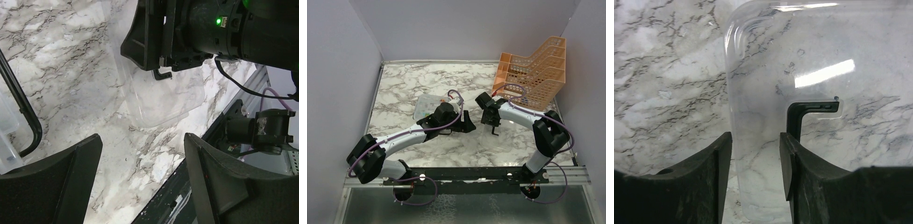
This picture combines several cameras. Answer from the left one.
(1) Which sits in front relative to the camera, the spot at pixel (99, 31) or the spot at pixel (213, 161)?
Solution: The spot at pixel (213, 161).
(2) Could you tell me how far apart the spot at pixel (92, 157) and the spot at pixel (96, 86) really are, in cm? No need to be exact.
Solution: 14 cm.
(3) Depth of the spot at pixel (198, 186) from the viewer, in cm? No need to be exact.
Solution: 11 cm.
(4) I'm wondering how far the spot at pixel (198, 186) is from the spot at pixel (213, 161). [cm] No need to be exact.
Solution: 3 cm.
